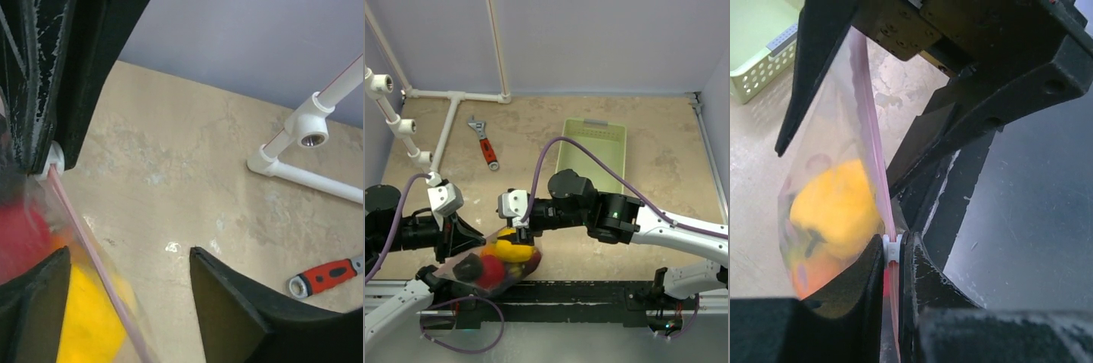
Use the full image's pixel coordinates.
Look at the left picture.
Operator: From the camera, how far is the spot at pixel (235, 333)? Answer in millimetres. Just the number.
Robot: 66
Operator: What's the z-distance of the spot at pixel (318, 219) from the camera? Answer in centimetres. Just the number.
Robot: 60.8
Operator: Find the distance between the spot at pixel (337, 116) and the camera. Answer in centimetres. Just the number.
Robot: 77.7
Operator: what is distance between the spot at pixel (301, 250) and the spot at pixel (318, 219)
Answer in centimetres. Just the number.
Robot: 7.7
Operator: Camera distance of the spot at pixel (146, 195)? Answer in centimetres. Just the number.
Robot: 49.8
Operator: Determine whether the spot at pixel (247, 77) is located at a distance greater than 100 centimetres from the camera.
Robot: Nope.
